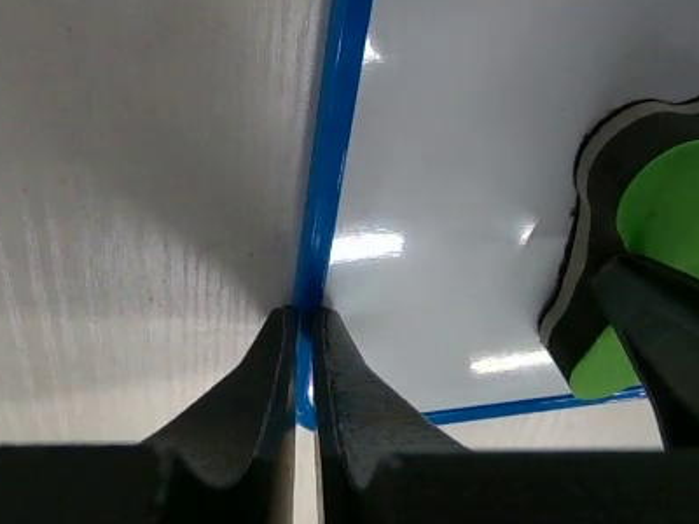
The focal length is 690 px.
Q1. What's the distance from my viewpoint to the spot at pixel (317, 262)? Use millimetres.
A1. ~142 mm

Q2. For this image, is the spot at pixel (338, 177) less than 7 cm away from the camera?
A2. No

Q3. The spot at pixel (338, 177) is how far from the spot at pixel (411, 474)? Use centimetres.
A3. ~9.9 cm

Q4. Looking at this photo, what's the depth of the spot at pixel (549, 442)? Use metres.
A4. ~0.218 m

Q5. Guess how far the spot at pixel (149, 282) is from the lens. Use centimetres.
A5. ~13.5 cm

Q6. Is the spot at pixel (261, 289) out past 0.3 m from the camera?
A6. No

